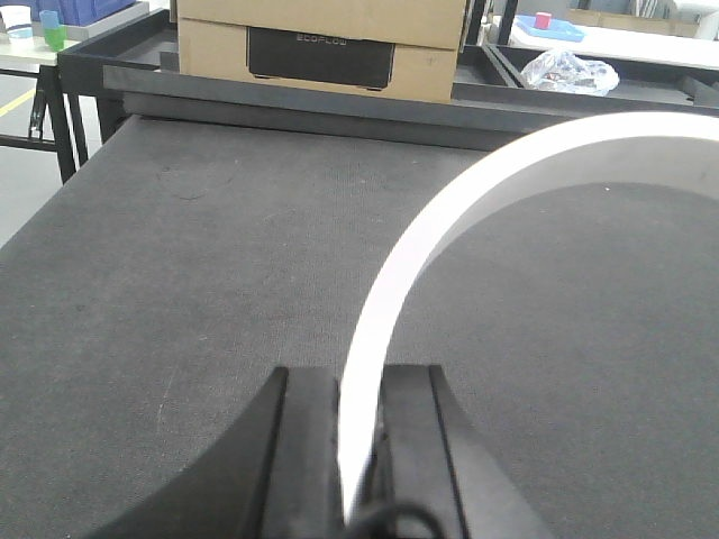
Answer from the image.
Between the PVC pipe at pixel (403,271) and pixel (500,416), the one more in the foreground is the PVC pipe at pixel (403,271).
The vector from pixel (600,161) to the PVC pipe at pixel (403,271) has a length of 63 mm.
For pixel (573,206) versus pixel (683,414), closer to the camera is pixel (683,414).
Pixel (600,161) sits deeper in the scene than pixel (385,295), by 27 mm.
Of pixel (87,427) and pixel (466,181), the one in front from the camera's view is pixel (466,181).
